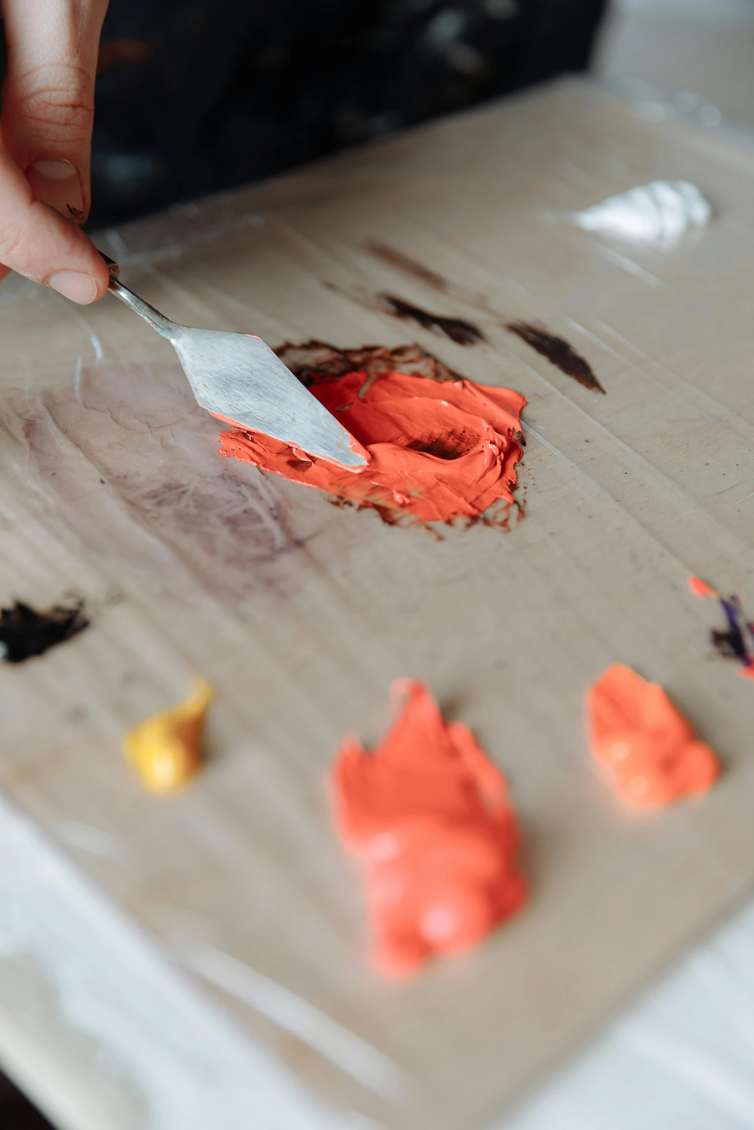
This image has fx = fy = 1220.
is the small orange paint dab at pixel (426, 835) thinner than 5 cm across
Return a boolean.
True
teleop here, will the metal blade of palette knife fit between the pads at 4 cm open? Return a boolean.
True
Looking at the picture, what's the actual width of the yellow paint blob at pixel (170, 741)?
1.3 cm
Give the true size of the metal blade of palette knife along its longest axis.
7.8 cm
